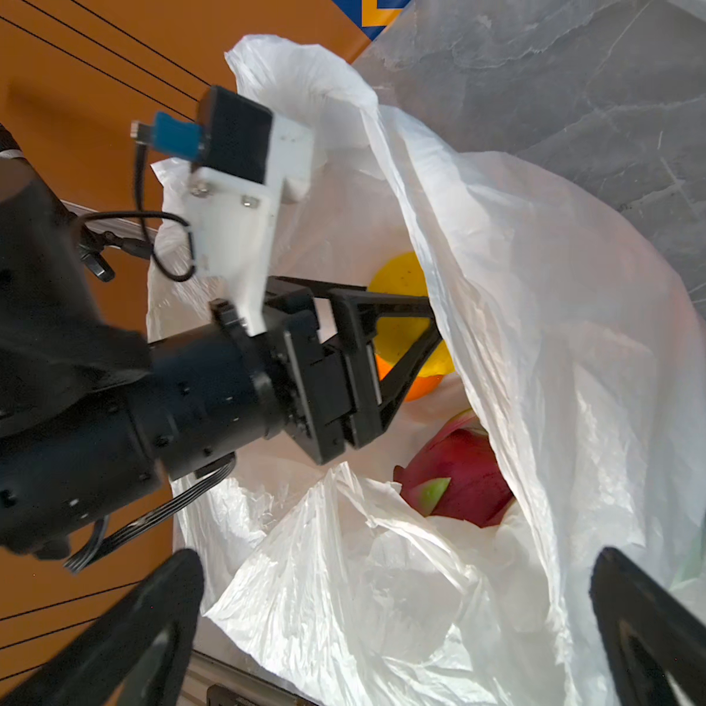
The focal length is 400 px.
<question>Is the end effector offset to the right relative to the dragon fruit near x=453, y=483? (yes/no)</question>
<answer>No.</answer>
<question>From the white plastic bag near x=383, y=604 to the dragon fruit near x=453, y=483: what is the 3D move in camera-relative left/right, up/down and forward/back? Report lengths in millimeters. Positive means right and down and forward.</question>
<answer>43, -35, 60</answer>
